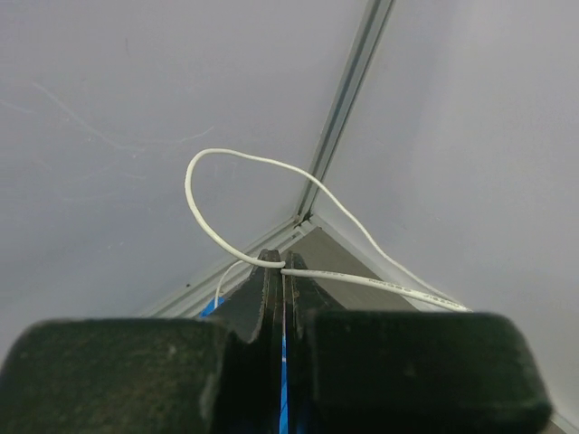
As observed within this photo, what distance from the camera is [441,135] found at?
561mm

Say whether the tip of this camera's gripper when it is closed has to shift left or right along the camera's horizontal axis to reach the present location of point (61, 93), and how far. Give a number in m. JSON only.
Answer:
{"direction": "left", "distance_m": 0.179}

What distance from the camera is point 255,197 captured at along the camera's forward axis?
63.7 cm

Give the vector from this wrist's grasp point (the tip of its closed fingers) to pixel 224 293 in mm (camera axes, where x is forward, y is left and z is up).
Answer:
(477, 112, -113)

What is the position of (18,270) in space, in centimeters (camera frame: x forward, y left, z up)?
(35.8, 27.7, -5.3)

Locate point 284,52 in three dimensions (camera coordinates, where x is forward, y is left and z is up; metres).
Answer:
(0.447, 0.007, 0.210)

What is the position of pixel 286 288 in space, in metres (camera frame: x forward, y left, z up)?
(0.102, 0.001, -0.020)

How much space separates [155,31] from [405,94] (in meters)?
0.407

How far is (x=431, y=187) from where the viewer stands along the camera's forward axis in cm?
60.9

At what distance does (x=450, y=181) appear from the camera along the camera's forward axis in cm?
58.2

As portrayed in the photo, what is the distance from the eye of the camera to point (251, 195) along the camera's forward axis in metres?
0.623

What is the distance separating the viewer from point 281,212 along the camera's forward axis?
0.767 metres

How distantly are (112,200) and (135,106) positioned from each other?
11.4cm

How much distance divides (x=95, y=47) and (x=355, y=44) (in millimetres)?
401

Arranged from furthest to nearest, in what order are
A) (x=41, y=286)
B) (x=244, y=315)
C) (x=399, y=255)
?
1. (x=399, y=255)
2. (x=41, y=286)
3. (x=244, y=315)

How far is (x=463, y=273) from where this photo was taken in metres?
0.636

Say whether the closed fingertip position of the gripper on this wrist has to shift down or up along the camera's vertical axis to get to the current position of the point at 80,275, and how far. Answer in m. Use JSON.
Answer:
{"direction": "down", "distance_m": 0.051}

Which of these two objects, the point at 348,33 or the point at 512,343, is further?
the point at 348,33

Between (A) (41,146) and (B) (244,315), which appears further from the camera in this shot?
(A) (41,146)

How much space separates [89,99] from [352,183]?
51.6 centimetres

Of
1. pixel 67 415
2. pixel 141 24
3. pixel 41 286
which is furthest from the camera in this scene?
pixel 41 286

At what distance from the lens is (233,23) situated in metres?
0.361

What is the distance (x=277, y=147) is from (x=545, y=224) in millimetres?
420

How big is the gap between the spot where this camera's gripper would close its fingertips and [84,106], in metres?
0.256

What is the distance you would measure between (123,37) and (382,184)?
0.503 meters

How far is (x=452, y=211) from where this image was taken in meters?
0.601

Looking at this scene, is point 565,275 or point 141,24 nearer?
point 141,24
